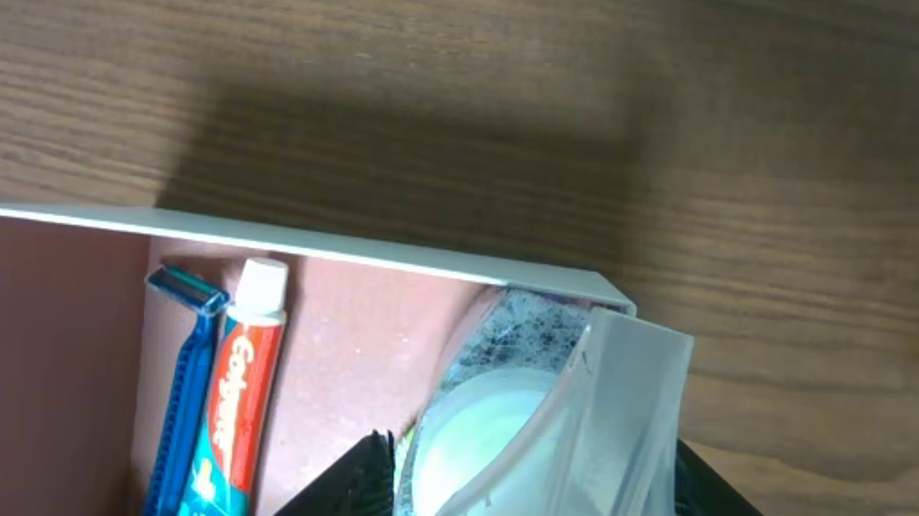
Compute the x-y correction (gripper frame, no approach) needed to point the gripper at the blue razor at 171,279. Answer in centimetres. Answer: Left: 14.0 cm, down: 2.9 cm
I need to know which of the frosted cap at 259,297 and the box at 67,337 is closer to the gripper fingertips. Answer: The frosted cap
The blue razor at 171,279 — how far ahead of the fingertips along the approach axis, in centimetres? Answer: ~13.7 cm
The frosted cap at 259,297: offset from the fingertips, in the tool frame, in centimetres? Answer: Left: 10.1 cm, down: 3.2 cm, forward: 12.7 cm
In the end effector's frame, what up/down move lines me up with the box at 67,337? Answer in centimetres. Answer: Down: 3.4 cm
